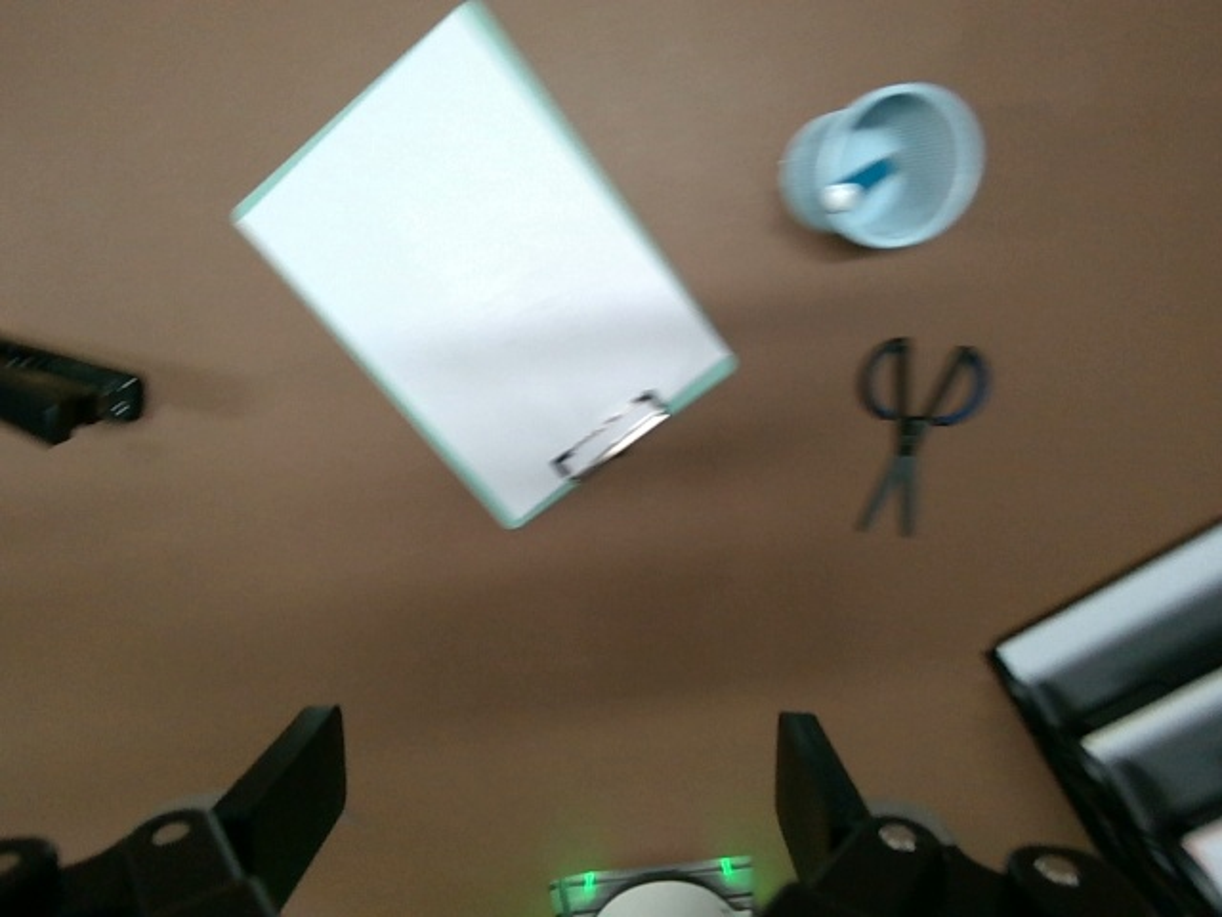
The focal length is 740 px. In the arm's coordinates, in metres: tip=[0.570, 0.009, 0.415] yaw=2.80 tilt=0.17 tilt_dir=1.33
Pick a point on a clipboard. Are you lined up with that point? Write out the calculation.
Clipboard: at (447, 228)
Going straight down, the gripper lands at: (586, 387)
Error right in the picture: about -0.096 m
Error up in the picture: about 0.118 m
Picture right, in the arm's axes = (cos(yaw), sin(yaw)) = (cos(2.80), sin(2.80)) = (-0.942, 0.335)
Picture up, in the arm's axes = (-sin(yaw), cos(yaw)) = (-0.335, -0.942)
Move = error right * picture right + error up * picture up = -0.096 * (-0.942, 0.335) + 0.118 * (-0.335, -0.942) = (0.051, -0.143) m
New position = tip + move = (0.570, 0.009) + (0.051, -0.143) = (0.621, -0.134) m
Distance to move = sqrt(0.051^2 + (-0.143)^2) = 0.152 m
Lined up (within 0.02 m)? 0.152 >= 0.02, so no
